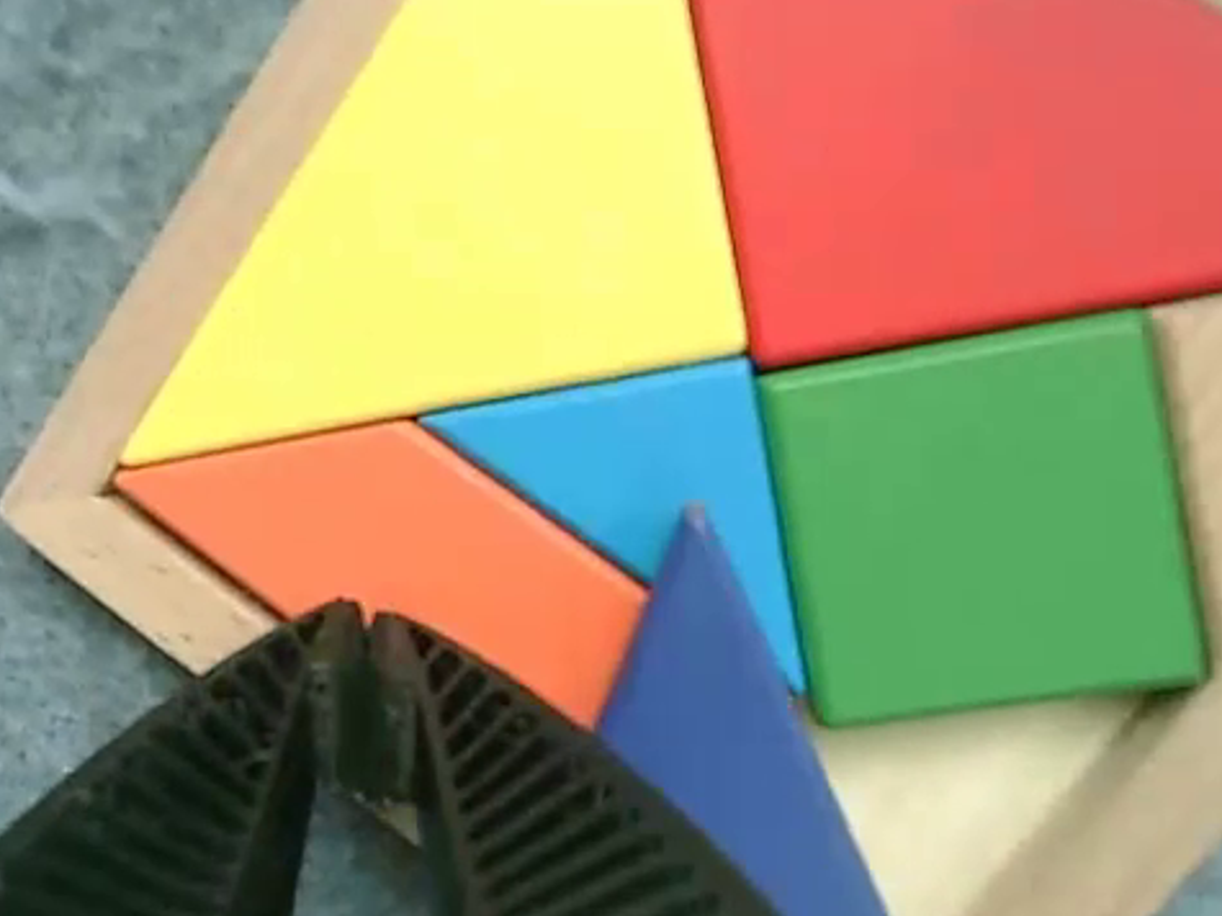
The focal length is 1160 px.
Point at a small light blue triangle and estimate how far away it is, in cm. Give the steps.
Position in the image: (636, 456)
Endpoints: (609, 558), (747, 363)
Span in the image = sqrt((747 - 609)^2 + (558 - 363)^2) = 239 px
Actual span ≈ 2.4 cm
Distance = focal length * actual span / span in the image = 1160 * 2.4 / 239 = 11.6 cm
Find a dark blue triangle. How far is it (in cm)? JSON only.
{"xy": [726, 729], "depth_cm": 10.8}
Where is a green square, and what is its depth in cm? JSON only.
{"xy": [971, 508], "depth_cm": 11.1}
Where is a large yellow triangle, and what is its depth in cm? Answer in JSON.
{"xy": [495, 183], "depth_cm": 11.8}
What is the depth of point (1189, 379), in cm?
10.8
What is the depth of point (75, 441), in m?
0.129
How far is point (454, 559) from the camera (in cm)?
12.0
